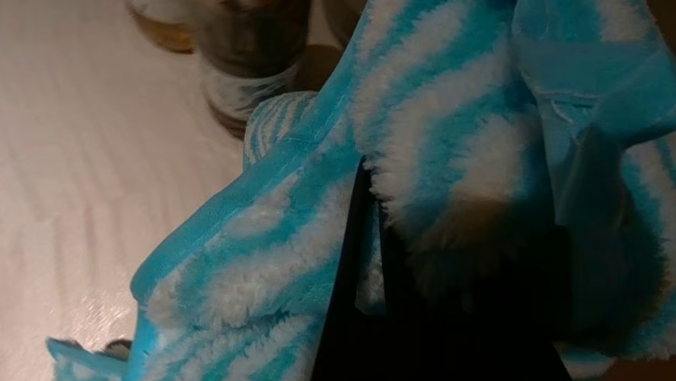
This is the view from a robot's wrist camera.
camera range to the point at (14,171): 32.6 centimeters
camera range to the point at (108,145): 33.8 centimeters
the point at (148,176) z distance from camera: 33.5 centimeters
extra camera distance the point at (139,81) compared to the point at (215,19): 13.4 centimeters
